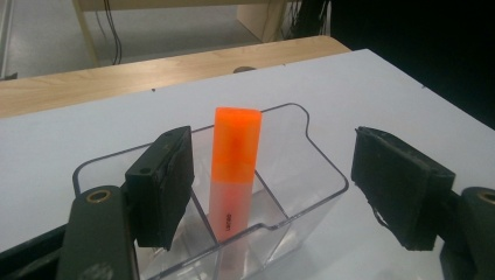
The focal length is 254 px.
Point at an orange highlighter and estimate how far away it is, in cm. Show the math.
Position in the image: (234, 169)
Edges: (211, 172), (254, 177)
Size in the image = √((254 - 211)² + (177 - 172)²) = 43 px
Actual size ≈ 2.3 cm
Depth = focal length × actual size / size in the image = 254 × 2.3 / 43 = 13.6 cm
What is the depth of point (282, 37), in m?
1.821
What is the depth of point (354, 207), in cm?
23.4
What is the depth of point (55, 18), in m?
1.874
